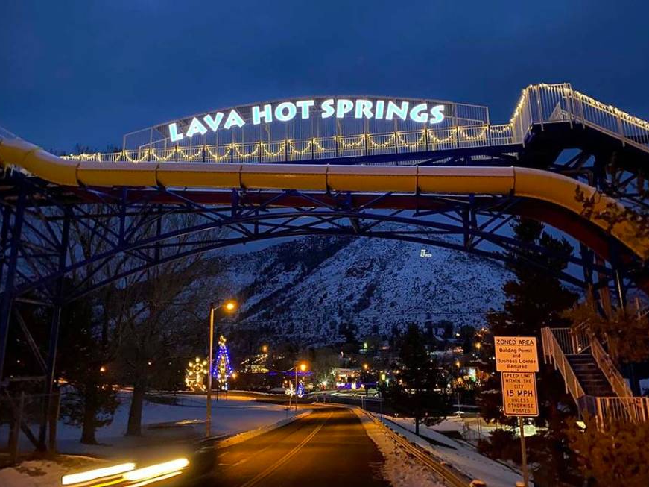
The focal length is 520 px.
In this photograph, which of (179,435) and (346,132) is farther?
(179,435)

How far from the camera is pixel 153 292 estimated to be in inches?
1170

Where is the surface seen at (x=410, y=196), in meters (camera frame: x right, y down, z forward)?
(3.43, -1.86, 20.52)

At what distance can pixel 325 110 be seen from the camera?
24.1 metres

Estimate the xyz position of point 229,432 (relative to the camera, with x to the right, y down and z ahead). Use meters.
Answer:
(-6.21, 12.38, 34.24)

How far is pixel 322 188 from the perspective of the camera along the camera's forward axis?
19113mm

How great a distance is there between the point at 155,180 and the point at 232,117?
633 cm

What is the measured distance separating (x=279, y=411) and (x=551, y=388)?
153ft

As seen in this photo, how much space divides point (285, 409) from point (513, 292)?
50.2 m

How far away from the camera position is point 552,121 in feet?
60.6

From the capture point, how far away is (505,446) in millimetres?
22996

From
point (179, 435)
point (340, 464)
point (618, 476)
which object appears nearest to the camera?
point (618, 476)

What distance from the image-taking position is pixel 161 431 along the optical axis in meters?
32.9

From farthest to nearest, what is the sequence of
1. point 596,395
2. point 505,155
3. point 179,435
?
1. point 179,435
2. point 505,155
3. point 596,395

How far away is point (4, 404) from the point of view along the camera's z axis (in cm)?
2063

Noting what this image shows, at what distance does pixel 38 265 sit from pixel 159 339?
7824mm

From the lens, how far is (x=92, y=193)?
21.0 meters

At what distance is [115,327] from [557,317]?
23318 millimetres

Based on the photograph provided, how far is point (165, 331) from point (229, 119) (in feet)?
47.0

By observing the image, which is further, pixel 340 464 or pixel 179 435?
pixel 179 435

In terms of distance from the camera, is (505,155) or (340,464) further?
(505,155)

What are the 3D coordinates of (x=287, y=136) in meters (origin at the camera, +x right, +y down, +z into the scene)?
(-1.67, -4.92, 23.83)

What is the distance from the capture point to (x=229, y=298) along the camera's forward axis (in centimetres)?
3174
